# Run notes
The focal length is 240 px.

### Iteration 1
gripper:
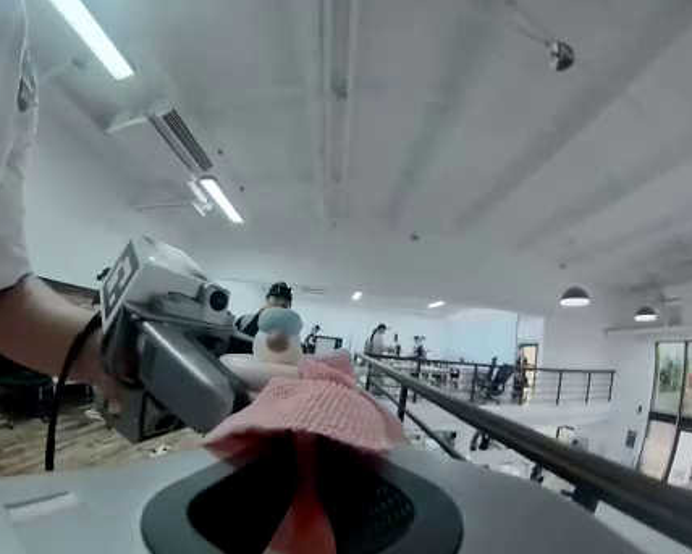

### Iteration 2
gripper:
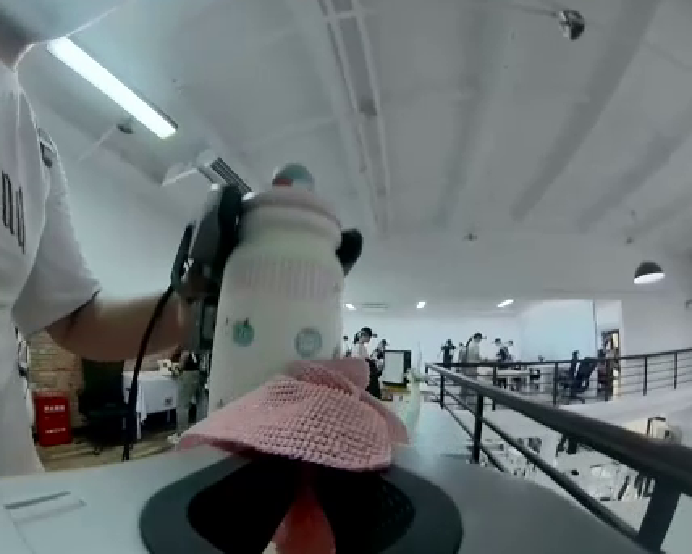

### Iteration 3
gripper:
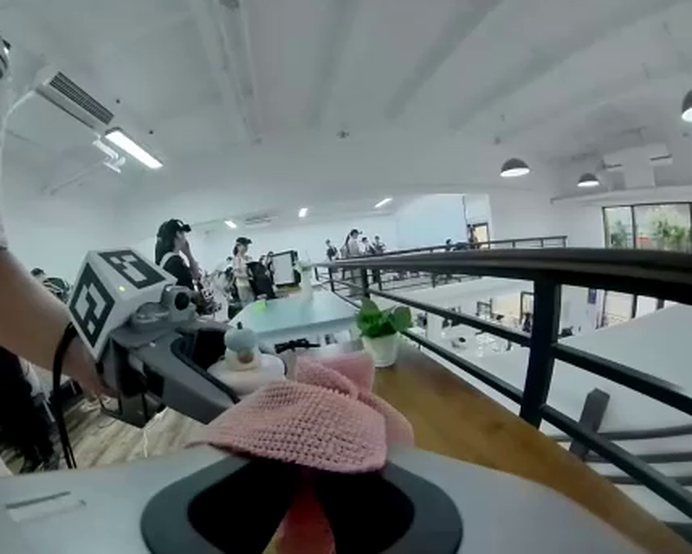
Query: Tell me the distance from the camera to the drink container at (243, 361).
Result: 0.17m
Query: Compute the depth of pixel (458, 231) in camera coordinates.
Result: 5.65m
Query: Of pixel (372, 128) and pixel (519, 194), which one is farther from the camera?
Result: pixel (519, 194)
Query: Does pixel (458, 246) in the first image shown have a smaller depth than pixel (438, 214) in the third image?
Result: yes
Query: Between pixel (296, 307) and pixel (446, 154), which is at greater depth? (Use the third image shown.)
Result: pixel (446, 154)
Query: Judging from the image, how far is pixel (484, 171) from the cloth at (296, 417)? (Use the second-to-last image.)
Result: 3.85m
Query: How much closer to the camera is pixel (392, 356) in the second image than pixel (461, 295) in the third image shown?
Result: 2.00m
